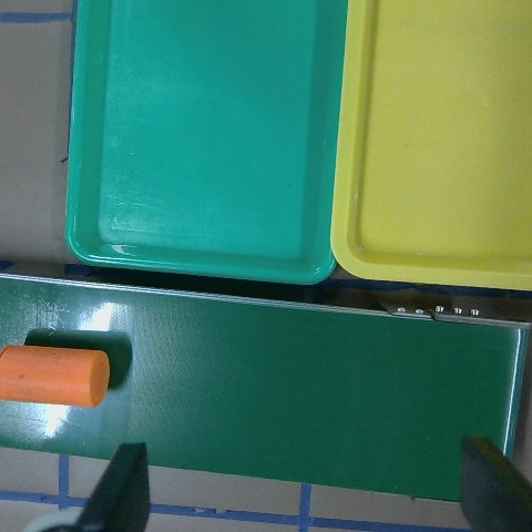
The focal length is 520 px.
The depth of the green tray at column 205, row 116 is 48.3 centimetres.
Relative to my fingers, the green tray at column 205, row 116 is on my left.
